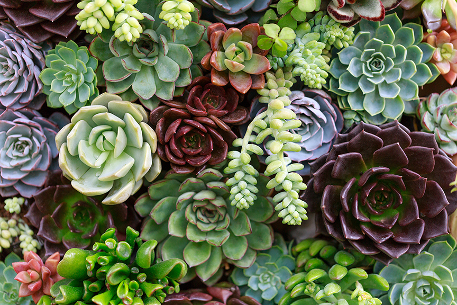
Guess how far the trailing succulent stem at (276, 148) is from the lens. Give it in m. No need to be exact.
It's 0.33 m away.
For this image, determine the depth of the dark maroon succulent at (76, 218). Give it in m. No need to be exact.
0.39 m or so.
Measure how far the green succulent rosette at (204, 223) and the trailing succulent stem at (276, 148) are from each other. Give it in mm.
Somewhere around 97 mm.
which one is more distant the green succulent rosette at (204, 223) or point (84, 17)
The more distant is the green succulent rosette at (204, 223).
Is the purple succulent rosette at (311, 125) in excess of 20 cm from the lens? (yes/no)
Yes.
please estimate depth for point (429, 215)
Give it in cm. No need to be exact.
About 35 cm.
